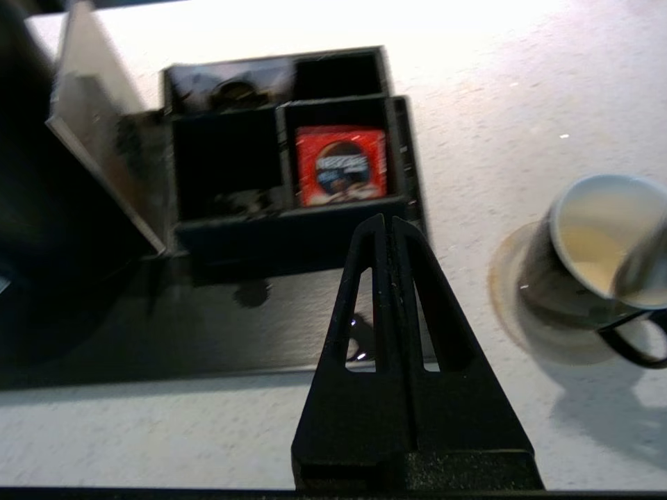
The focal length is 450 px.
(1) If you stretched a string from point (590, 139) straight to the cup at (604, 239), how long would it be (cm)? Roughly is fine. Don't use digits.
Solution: sixteen centimetres
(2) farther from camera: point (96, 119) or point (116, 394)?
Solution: point (116, 394)
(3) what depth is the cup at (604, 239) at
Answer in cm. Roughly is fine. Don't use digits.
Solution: twenty-nine centimetres
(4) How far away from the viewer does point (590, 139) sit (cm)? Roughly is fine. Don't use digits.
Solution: forty-one centimetres
